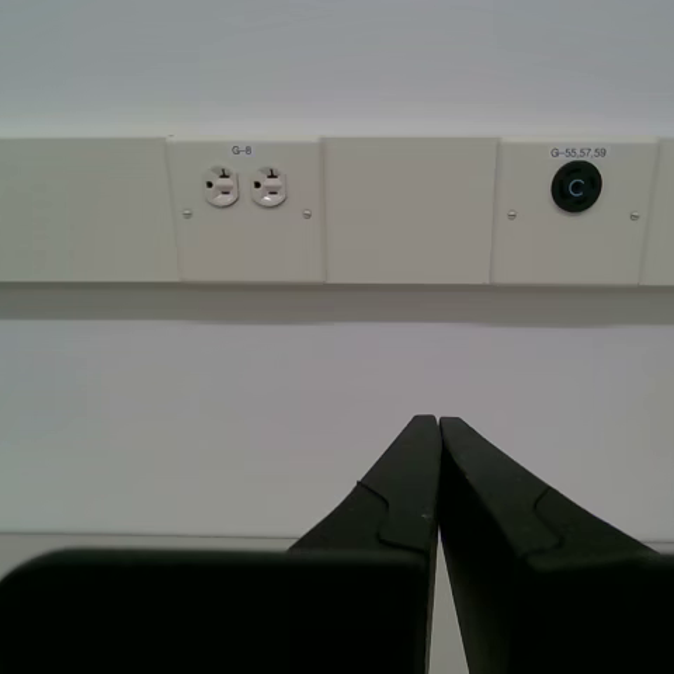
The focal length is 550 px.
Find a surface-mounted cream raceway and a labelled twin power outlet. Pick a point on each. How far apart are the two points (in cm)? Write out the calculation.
Surface-mounted cream raceway: pixel (56, 211), depth ≈ 43.4 cm
Labelled twin power outlet: pixel (246, 187), depth ≈ 43.0 cm
Difference across the image ≈ 15.3 cm
Depth difference = 43.4 − 43.0 = 0.4 cm
Total distance = √(difference across the image² + depth difference²) = √(15.3² + 0.4²) = 15.3 cm
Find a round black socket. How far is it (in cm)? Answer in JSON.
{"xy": [575, 187], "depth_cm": 43.6}
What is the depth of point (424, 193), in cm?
43.6
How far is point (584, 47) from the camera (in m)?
0.429
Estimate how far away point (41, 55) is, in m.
0.426
